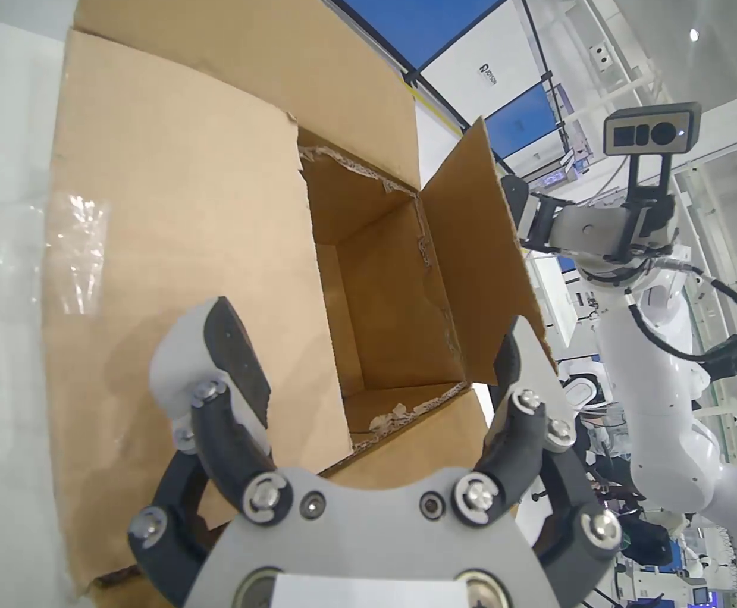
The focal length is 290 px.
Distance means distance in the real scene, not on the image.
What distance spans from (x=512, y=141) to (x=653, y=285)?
4834mm

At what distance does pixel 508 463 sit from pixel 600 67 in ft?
24.750

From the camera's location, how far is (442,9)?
2.016 meters

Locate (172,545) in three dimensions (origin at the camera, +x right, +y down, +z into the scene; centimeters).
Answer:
(-4.7, 5.8, 6.4)

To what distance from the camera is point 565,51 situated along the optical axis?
4.621 meters

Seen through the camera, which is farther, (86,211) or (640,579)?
(640,579)

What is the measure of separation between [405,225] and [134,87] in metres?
0.276

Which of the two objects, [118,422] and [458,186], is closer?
[118,422]

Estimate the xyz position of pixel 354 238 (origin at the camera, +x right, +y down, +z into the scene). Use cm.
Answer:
(-1.9, -9.5, 41.3)

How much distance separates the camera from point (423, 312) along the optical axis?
344 millimetres

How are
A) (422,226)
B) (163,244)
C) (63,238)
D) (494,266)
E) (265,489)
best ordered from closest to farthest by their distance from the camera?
(265,489)
(63,238)
(163,244)
(494,266)
(422,226)

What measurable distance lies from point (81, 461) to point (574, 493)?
0.508 ft

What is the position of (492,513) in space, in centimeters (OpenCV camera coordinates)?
(2.8, 4.7, 6.1)

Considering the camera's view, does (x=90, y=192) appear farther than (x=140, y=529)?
Yes

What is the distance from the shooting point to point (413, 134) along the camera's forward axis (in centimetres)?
33.7

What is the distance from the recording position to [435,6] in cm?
198.4

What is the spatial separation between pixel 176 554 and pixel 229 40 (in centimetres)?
25.3

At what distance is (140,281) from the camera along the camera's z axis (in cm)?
11.7

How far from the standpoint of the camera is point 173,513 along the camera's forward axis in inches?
2.81

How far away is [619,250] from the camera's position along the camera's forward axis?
8.38 inches

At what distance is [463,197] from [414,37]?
283.1 cm

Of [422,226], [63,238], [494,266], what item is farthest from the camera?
[422,226]

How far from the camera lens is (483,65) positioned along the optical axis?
2.626 metres
